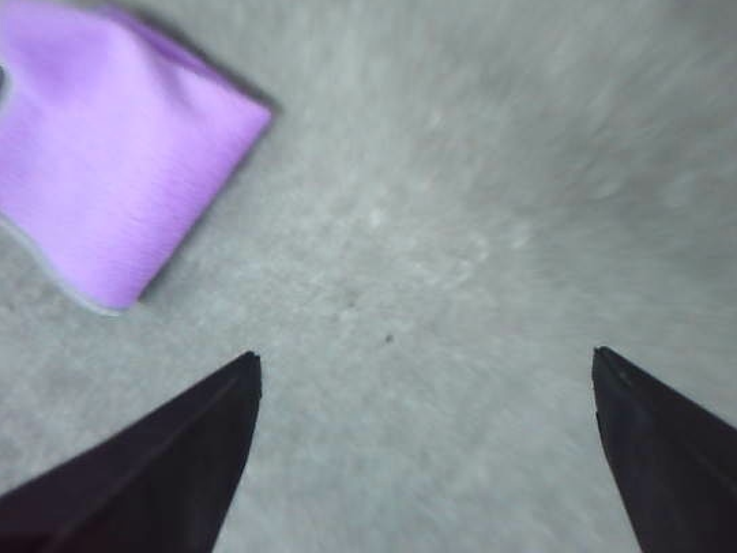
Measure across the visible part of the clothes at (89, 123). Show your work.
Real size ≈ 12.4 cm
Opposite edges: (11, 230), (159, 31)
Size in the image = √((159 − 11)² + (230 − 31)²) = 248 px
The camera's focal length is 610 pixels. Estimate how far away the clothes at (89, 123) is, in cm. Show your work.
Distance = focal length × real size ÷ size in the image = 610 × 12.4 ÷ 248 = 30.5 cm
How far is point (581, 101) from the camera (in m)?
0.27
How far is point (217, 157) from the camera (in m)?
0.29
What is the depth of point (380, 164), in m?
0.29
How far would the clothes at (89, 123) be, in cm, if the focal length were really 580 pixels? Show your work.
Distance = focal length × real size ÷ size in the image = 580 × 12.4 ÷ 248 = 29.0 cm
